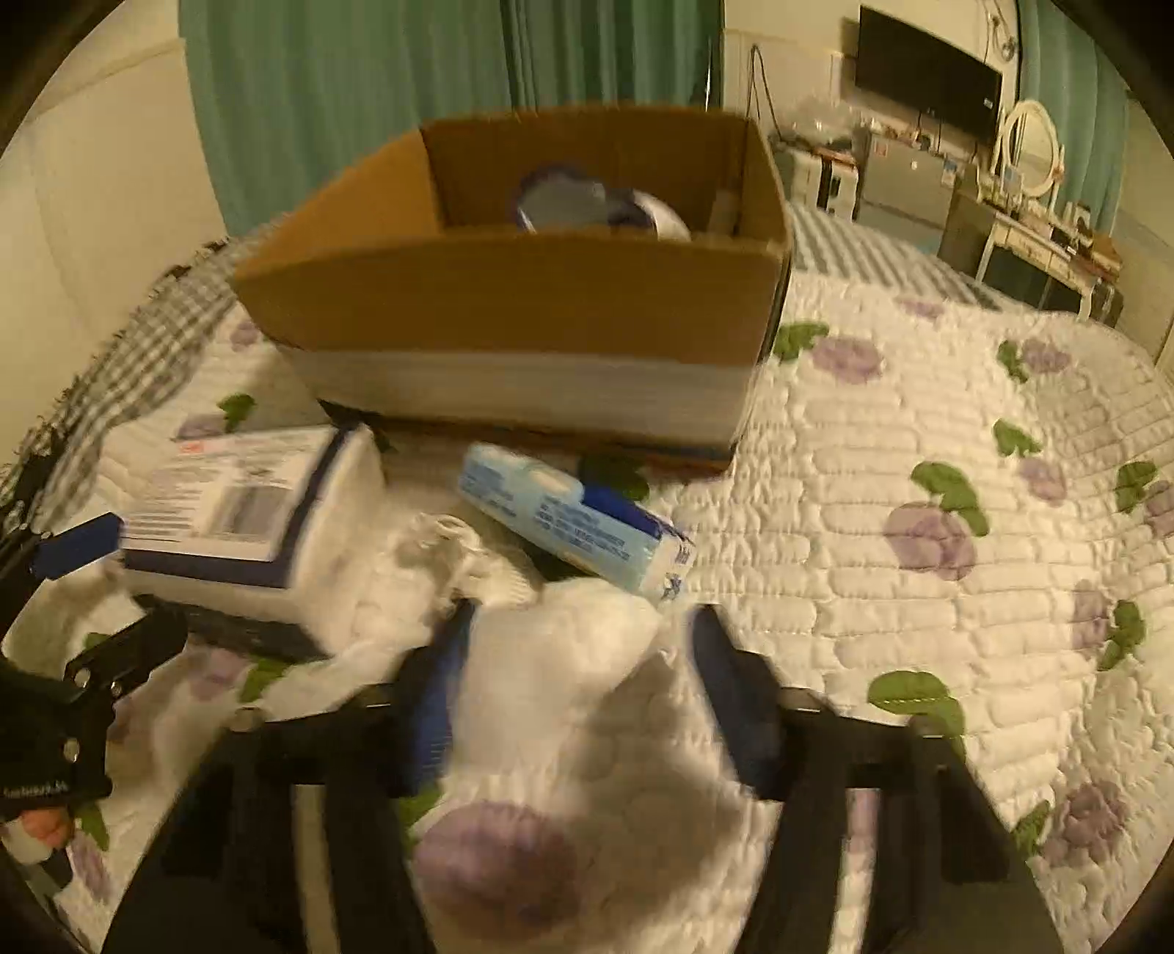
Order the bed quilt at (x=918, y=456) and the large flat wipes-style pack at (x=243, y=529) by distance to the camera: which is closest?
The large flat wipes-style pack.
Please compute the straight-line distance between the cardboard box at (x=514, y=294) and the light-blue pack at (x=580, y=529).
7.3 centimetres.
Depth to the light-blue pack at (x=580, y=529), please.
13.1 centimetres.
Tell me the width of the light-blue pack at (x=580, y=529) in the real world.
2.3 centimetres.
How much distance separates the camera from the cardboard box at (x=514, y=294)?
12.5 centimetres.
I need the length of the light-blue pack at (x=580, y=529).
8.1 centimetres.
